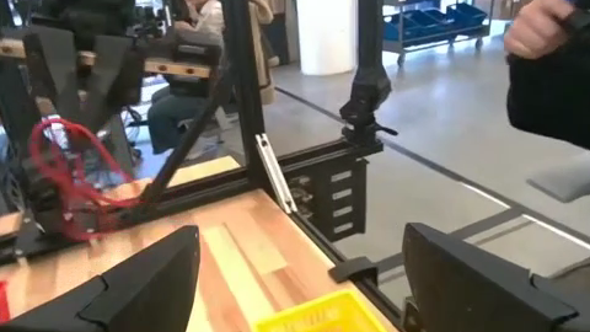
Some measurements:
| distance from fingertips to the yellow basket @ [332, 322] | 34.2 cm |
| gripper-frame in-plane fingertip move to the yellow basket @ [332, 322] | 5.4 cm right, 23.5 cm down |
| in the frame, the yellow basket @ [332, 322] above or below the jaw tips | below |
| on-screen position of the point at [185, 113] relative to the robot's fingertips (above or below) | above |
